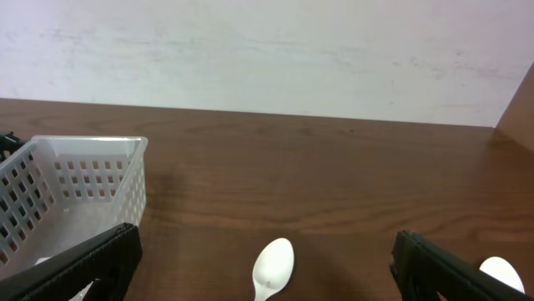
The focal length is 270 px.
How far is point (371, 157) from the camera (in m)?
0.490
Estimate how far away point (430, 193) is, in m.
0.411
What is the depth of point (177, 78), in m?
0.576
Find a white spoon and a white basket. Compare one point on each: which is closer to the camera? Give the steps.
White spoon: at (273, 266), depth ~ 28.5 cm
White basket: at (73, 176), depth ~ 34.1 cm
Comparison: 28.5 < 34.1
Answer: white spoon
